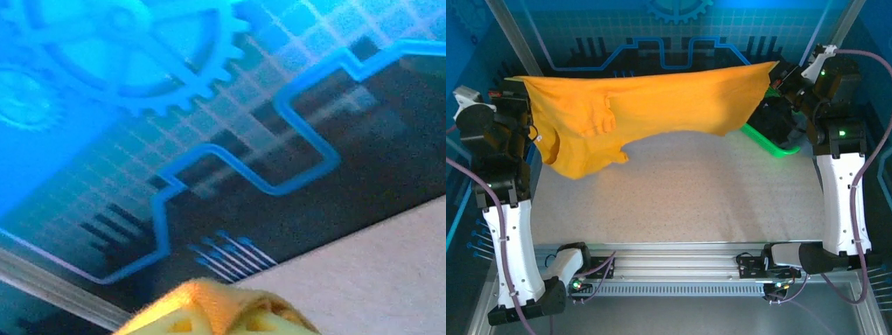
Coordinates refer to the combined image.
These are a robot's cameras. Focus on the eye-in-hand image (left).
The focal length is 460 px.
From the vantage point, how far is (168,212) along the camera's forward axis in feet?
2.502

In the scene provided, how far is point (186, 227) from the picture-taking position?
78.9cm

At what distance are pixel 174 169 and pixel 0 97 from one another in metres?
0.263

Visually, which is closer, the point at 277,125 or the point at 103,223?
the point at 277,125

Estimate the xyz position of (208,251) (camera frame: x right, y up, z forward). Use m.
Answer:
(-0.027, -0.152, 0.834)

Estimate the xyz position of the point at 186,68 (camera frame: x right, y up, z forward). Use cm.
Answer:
(-4.5, 12.2, 55.7)

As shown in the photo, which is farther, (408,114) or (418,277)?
(418,277)

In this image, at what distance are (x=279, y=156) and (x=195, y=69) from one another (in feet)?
0.586

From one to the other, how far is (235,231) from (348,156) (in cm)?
24.6

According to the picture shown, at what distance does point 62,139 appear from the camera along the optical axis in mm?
666

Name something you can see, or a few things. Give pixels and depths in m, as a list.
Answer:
- t-shirt (212,299): 0.090 m

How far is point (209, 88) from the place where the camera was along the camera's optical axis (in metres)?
0.574

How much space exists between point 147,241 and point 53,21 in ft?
1.433

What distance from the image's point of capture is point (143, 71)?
566mm

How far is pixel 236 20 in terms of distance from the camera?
0.504 m

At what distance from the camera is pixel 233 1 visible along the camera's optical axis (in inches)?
19.23

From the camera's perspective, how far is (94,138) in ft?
2.158

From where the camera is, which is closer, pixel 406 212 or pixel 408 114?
pixel 408 114
